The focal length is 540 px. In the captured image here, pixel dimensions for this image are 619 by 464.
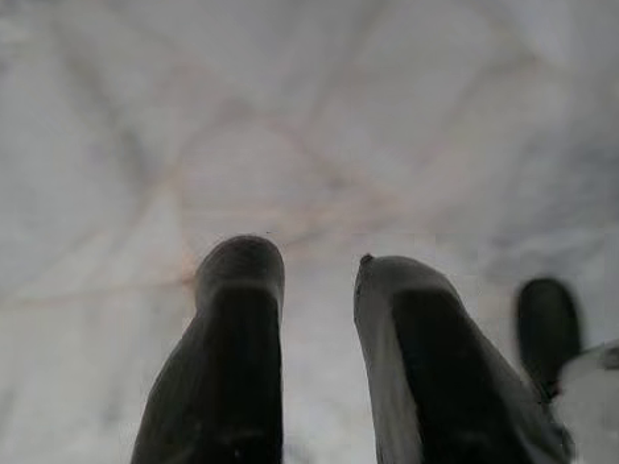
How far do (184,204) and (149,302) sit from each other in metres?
0.142

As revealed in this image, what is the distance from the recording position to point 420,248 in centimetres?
67.1

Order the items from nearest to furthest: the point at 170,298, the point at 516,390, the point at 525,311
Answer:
the point at 516,390 → the point at 525,311 → the point at 170,298

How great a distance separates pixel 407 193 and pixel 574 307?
0.226 meters

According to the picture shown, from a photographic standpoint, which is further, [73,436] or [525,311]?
[73,436]

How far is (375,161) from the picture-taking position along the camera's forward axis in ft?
2.236

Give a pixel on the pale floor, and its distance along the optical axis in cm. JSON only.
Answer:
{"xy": [44, 92], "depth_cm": 77.8}

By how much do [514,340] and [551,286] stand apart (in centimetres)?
7.7

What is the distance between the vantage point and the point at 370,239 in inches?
26.72

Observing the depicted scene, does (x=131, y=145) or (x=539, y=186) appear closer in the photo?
(x=539, y=186)

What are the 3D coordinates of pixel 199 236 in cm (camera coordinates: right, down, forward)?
(-14.8, 0.6, 71.1)

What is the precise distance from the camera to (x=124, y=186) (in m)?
0.746

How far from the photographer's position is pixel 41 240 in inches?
30.25

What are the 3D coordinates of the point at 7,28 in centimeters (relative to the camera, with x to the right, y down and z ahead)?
(-47.1, -31.8, 78.7)

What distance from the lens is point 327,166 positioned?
69.0cm

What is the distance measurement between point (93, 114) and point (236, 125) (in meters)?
0.228

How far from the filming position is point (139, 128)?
0.752 meters

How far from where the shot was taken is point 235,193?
707 mm
